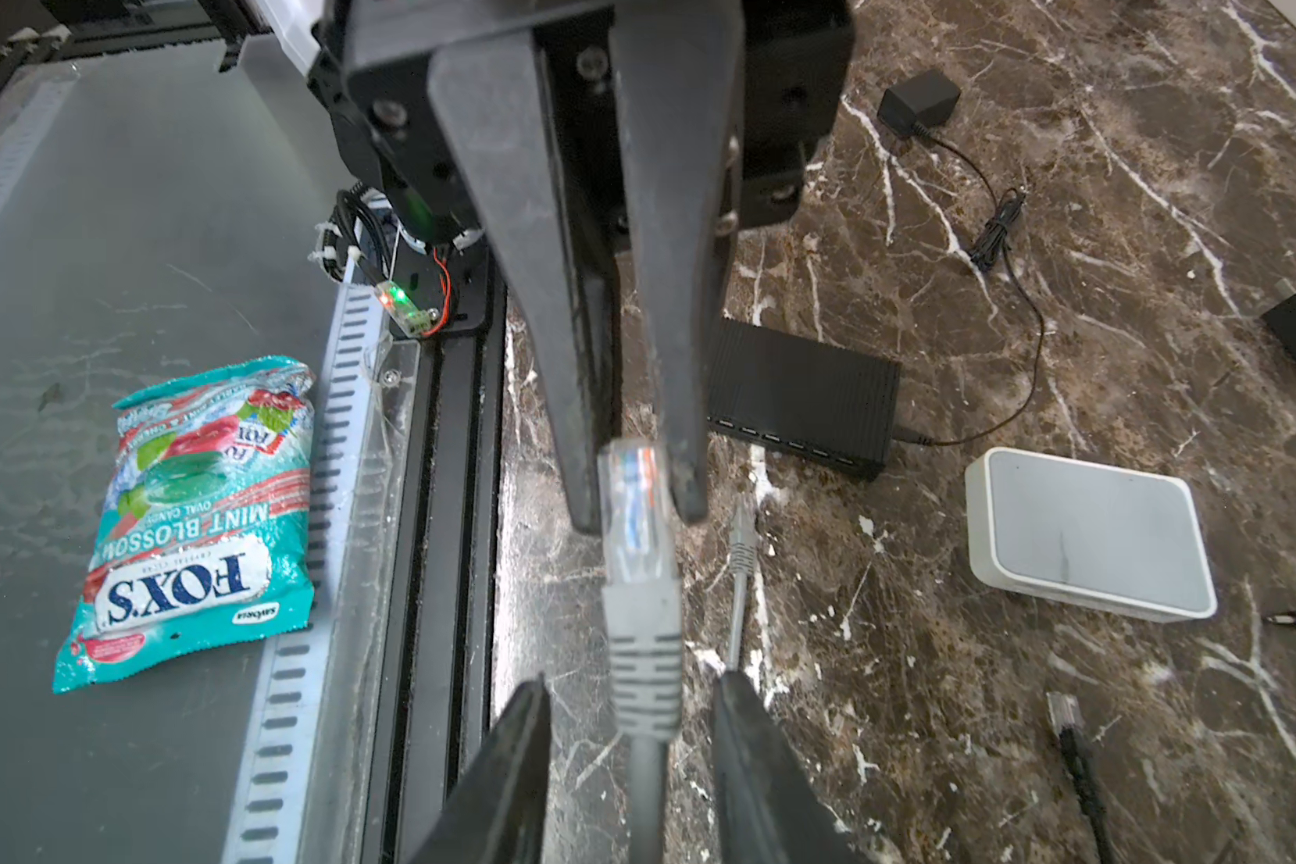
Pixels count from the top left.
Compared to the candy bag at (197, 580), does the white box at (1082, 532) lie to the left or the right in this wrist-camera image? right
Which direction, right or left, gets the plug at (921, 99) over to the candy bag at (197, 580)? left
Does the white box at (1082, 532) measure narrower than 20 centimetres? yes
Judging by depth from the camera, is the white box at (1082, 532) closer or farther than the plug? closer
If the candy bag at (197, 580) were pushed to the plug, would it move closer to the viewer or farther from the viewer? farther
